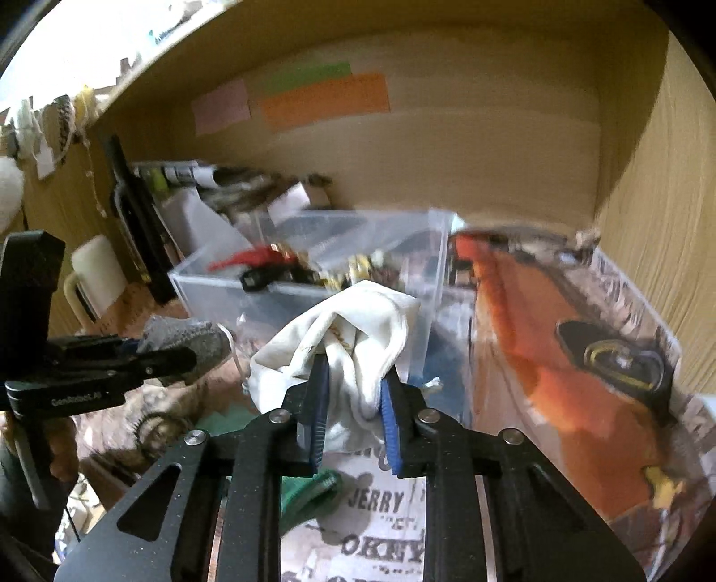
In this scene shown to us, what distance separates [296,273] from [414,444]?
17.7 centimetres

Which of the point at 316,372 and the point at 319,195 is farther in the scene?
the point at 319,195

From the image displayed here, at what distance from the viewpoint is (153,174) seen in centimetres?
33.0

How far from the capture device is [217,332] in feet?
0.596

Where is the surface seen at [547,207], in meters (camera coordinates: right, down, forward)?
(0.288, -0.131, 0.316)

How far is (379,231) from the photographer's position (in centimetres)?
32.7

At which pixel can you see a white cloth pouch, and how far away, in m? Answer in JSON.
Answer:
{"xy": [340, 339], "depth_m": 0.122}

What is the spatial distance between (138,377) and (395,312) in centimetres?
15.3

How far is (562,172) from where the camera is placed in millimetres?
276

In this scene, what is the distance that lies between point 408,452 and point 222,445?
5.4cm

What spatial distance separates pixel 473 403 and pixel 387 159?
34.0cm

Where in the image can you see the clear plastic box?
(308, 290)

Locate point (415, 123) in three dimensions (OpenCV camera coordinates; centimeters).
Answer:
(8.9, -23.9, 32.1)

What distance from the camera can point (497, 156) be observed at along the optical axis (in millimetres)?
307

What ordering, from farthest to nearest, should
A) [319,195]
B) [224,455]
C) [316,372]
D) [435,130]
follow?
1. [319,195]
2. [435,130]
3. [316,372]
4. [224,455]

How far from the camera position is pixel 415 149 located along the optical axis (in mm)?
345

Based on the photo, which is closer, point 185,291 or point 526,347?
point 526,347

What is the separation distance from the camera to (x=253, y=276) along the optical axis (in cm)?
19.5

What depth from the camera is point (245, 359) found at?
0.796 feet
